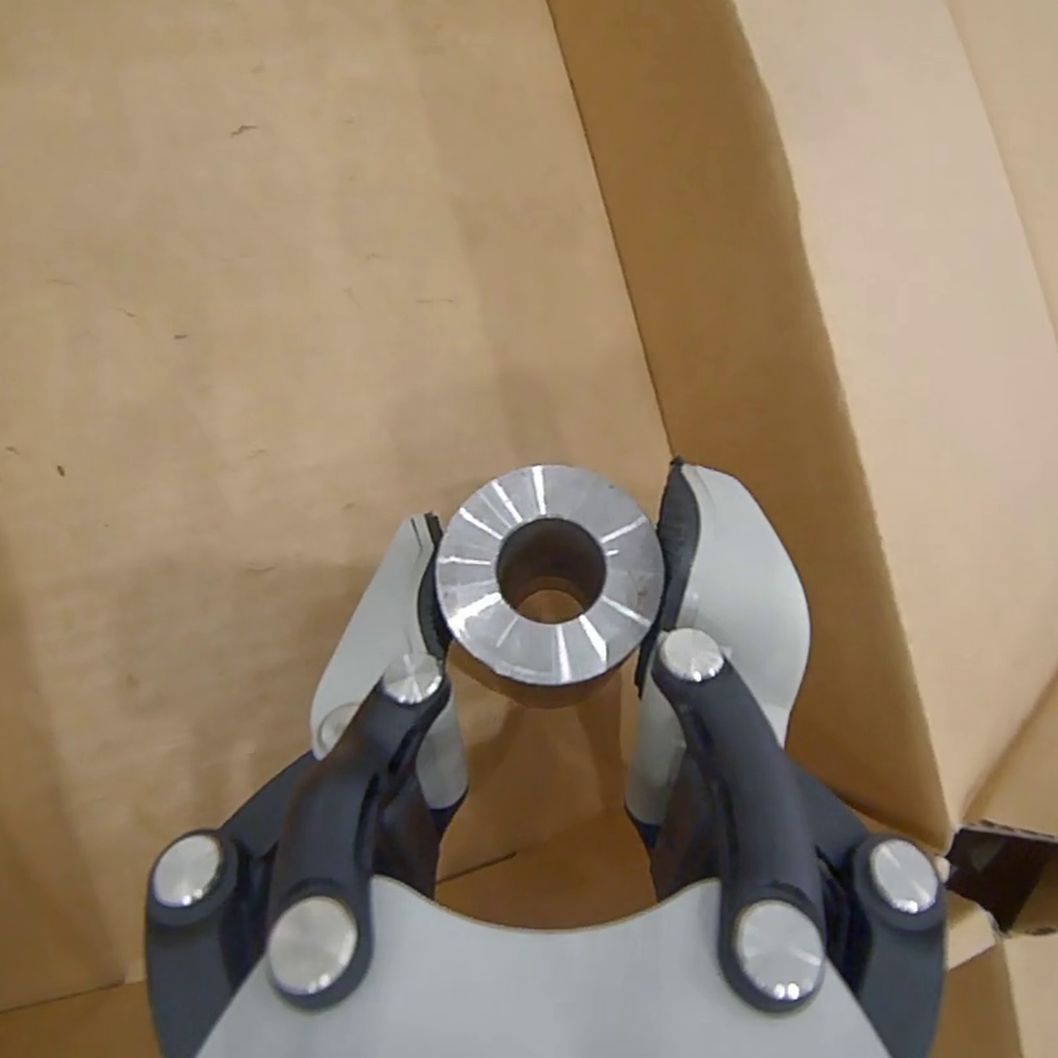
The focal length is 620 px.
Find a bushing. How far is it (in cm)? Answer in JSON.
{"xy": [465, 585], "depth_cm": 10.7}
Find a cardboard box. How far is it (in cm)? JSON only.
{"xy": [154, 248], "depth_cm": 15.1}
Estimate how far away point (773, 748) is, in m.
0.077
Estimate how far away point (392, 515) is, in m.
0.161
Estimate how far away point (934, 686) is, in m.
0.122
